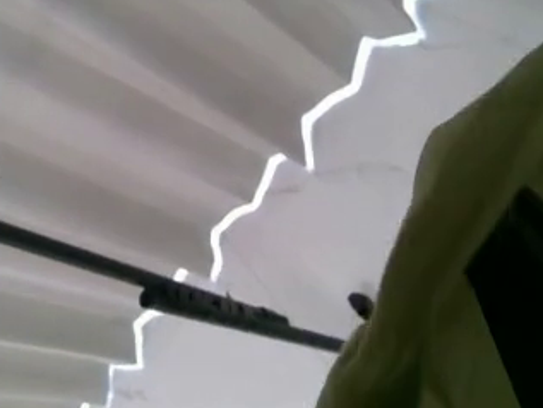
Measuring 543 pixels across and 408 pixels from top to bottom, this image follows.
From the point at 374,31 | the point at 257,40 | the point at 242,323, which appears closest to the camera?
the point at 242,323

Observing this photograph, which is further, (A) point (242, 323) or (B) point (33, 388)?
(B) point (33, 388)

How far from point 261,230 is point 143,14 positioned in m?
0.704

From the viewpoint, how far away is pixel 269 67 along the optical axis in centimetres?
138.0

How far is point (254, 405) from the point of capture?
1419 mm

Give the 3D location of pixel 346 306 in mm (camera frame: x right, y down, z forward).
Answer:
(168, 236, 1362)

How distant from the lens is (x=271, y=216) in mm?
1572

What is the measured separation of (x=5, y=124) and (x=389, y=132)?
0.909m

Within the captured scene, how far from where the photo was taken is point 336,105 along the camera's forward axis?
1.557 m

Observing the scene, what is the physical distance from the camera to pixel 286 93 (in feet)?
4.794

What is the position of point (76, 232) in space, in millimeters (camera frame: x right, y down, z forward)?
(-473, 71, 1298)

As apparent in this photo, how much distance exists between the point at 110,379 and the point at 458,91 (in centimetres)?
127.6

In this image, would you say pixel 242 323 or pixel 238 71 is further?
pixel 238 71

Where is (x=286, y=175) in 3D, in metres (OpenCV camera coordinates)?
(0.038, -0.079, 1.582)

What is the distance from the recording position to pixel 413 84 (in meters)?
1.443

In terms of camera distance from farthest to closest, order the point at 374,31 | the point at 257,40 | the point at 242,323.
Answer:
the point at 374,31, the point at 257,40, the point at 242,323

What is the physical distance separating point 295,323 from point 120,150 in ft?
1.988

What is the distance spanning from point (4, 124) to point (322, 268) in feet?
2.720

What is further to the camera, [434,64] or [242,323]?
[434,64]

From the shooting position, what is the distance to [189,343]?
5.242 ft

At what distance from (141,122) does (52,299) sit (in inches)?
21.40

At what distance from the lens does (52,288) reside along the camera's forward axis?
1.383m

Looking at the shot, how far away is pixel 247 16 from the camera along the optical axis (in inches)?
49.17
